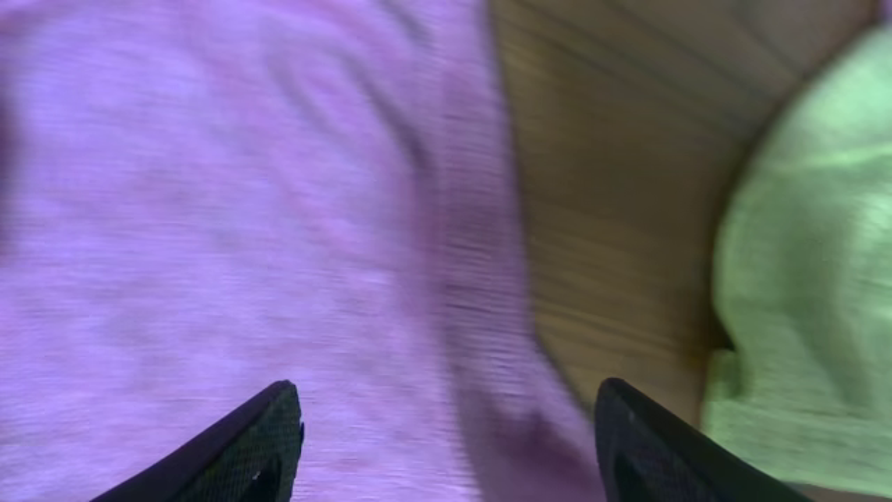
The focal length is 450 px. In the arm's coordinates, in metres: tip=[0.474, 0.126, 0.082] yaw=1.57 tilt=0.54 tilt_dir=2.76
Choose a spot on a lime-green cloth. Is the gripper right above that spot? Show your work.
Lime-green cloth: at (797, 412)
Spot straight below the gripper: (394, 351)
Offset right in the image: about 0.172 m
Offset up in the image: about -0.027 m
Image right, in the arm's axes = (cos(yaw), sin(yaw)) = (cos(1.57), sin(1.57)) = (0.001, 1.000)
Image up, in the arm's axes = (-sin(yaw), cos(yaw)) = (-1.000, 0.001)
Move = offset right * image right + offset up * image up = 0.172 * (0.001, 1.000) + (-0.027) * (-1.000, 0.001) = (0.027, 0.172) m
Target = tip + move = (0.474, 0.126) + (0.027, 0.172) = (0.501, 0.298) m
Length of the move = sqrt(0.027^2 + 0.172^2) = 0.174 m
Lined up (within 0.02 m)? 0.174 >= 0.02, so no
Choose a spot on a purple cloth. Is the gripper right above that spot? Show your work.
Purple cloth: at (261, 229)
Spot straight below the gripper: (394, 351)
Offset right in the image: about -0.052 m
Offset up in the image: about 0.047 m
Image right, in the arm's axes = (cos(yaw), sin(yaw)) = (cos(1.57), sin(1.57)) = (0.001, 1.000)
Image up, in the arm's axes = (-sin(yaw), cos(yaw)) = (-1.000, 0.001)
Move = offset right * image right + offset up * image up = -0.052 * (0.001, 1.000) + 0.047 * (-1.000, 0.001) = (-0.047, -0.052) m
Target = tip + move = (0.474, 0.126) + (-0.047, -0.052) = (0.427, 0.074) m
Length of the move = sqrt((-0.047)^2 + (-0.052)^2) = 0.070 m
Lined up (within 0.02 m)? 0.070 >= 0.02, so no
